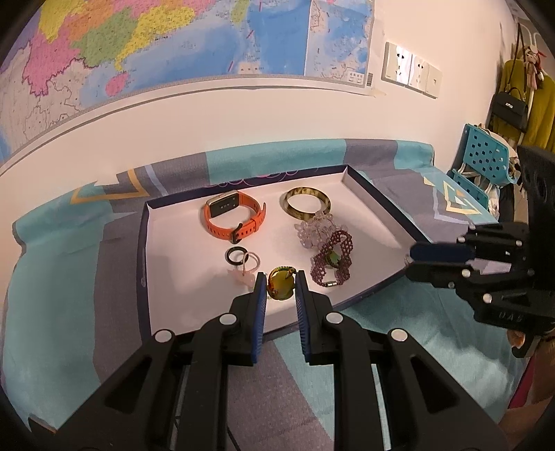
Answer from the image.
Grasp planning: width of the orange watch?
Roughly 6.8cm.
